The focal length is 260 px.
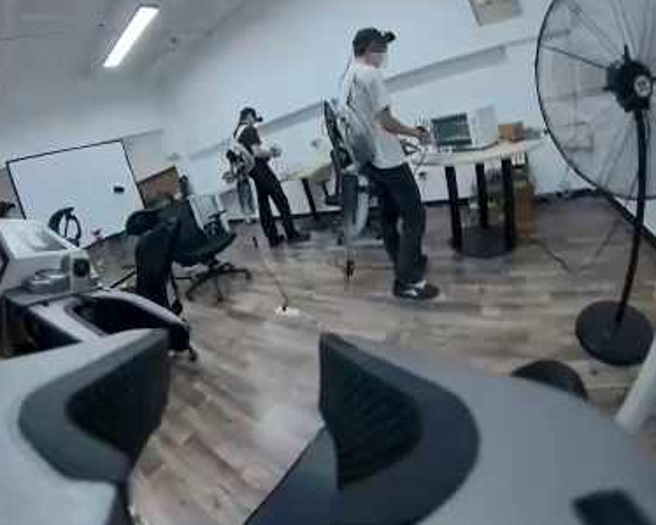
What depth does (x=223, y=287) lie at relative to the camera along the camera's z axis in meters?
2.534

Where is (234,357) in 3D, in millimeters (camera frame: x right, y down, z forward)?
(-569, 629, 1624)

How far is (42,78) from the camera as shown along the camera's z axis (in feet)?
5.831

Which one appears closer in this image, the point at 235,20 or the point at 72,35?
the point at 72,35

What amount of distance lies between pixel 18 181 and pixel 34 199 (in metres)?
0.197

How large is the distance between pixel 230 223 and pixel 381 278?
11.113 ft

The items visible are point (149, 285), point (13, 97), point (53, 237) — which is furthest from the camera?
point (13, 97)

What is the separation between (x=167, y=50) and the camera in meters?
2.713

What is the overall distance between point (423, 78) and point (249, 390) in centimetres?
313.7

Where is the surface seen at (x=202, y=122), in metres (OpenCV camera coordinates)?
(-2.029, -2.363, 3.676)

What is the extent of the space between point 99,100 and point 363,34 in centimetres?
433.3

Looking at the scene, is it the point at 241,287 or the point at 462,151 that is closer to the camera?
the point at 462,151

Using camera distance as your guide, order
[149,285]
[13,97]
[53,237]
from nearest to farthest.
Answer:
1. [53,237]
2. [149,285]
3. [13,97]

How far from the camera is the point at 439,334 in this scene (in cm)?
151.2

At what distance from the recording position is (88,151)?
164.2cm

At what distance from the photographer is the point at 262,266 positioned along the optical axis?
2.797 metres

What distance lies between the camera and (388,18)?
6.910 feet

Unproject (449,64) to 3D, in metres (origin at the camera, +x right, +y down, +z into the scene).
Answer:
(1.368, -1.880, 2.254)

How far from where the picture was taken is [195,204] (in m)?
4.416

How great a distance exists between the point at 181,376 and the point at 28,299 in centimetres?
169.4

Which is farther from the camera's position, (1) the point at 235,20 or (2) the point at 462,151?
(1) the point at 235,20

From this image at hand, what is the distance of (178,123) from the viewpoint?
153.22 inches

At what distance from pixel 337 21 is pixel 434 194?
7.317 ft
